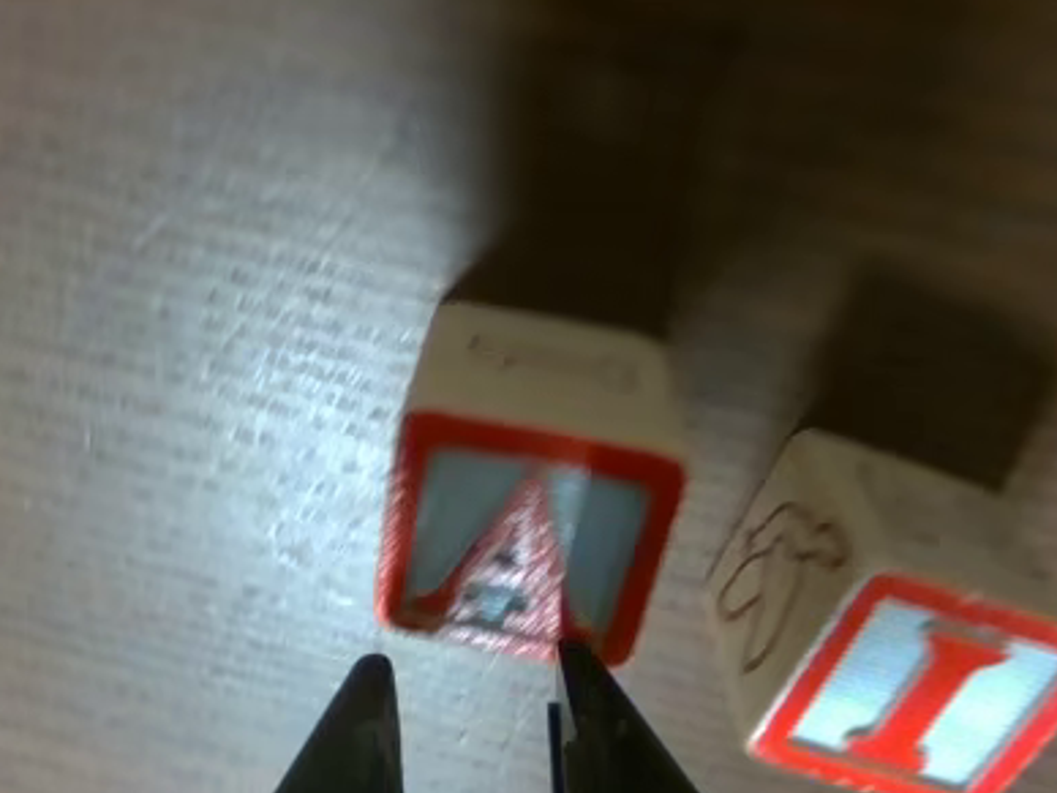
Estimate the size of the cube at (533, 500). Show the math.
Actual span ≈ 4.0 cm
Edge pixels: (505, 649), (568, 320)
Apparent span = √((568 - 505)² + (649 - 320)²) = 335 px
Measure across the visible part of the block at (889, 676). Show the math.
Actual span ≈ 4.1 cm
Edge pixels: (851, 785), (959, 479)
Apparent span = √((959 - 851)² + (785 - 479)²) = 324 px
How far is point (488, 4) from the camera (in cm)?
9.8
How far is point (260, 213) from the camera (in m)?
0.11
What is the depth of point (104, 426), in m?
0.13
